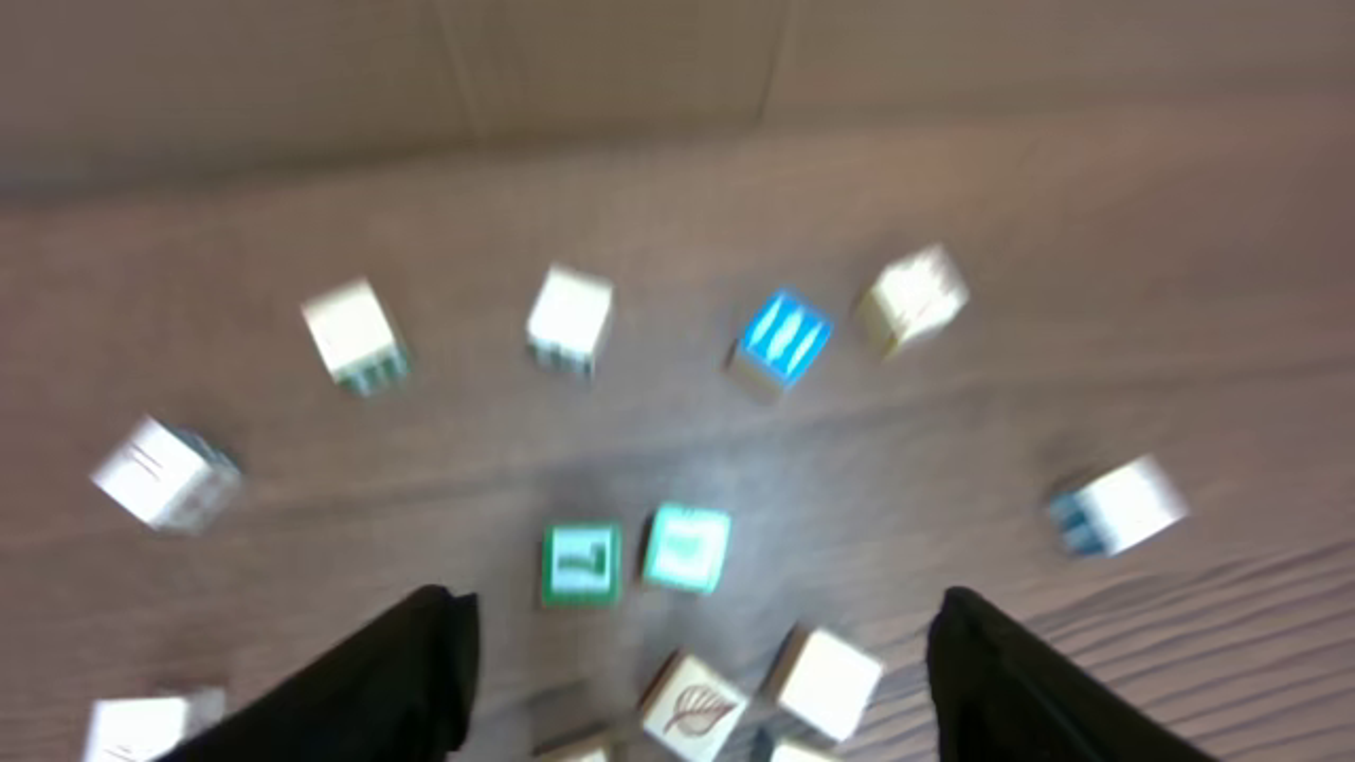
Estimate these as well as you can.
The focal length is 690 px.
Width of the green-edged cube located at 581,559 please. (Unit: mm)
That'd be about 29 mm.

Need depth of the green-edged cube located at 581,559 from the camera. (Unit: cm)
That's 26.6 cm.

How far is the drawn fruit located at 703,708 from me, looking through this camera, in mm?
Looks like 254 mm.

